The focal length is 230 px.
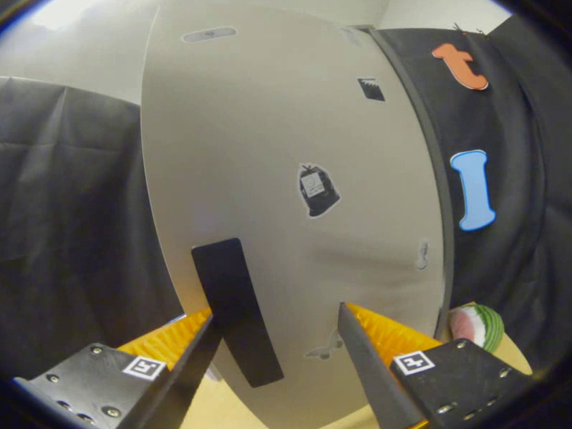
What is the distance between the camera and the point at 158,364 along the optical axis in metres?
0.07

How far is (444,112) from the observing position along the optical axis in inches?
23.43

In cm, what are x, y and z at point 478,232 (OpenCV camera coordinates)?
(69.1, 7.0, 63.0)

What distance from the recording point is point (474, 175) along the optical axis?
1.920 feet

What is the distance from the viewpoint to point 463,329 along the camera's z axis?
1.607 feet

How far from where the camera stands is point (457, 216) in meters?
0.65

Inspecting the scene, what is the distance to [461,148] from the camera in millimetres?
600

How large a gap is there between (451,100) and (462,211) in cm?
45.0

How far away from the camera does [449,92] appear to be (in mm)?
566

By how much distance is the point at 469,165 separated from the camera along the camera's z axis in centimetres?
58.7

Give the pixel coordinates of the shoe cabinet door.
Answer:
[276, 166]

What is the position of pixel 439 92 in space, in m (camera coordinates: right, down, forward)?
(0.541, -0.491, 0.581)

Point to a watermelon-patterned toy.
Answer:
(480,326)
